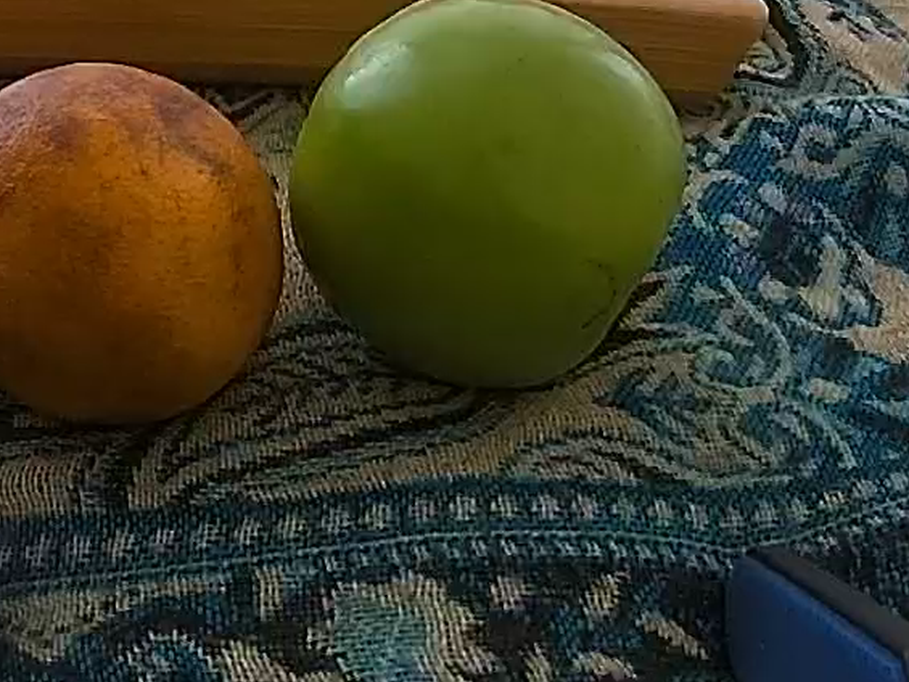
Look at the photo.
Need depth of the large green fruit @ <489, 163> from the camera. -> roughly 6.1 inches
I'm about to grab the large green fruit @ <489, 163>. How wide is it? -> roughly 2.0 inches
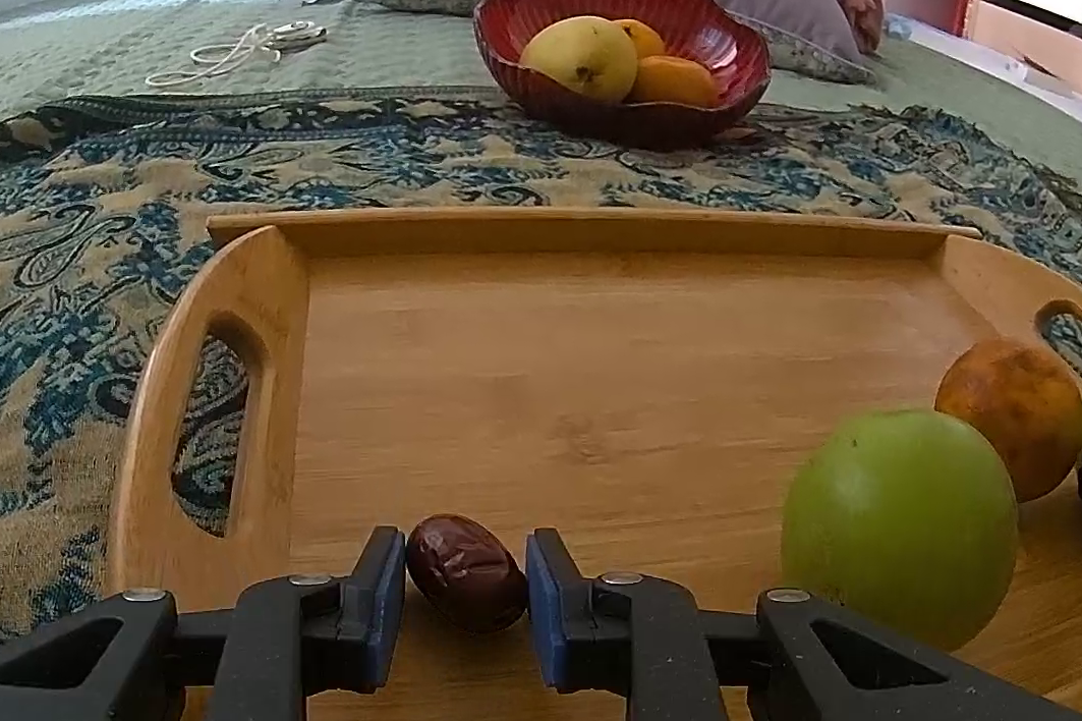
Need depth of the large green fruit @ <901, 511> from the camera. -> roughly 5.1 inches
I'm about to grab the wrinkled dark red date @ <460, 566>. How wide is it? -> roughly 0.8 inches
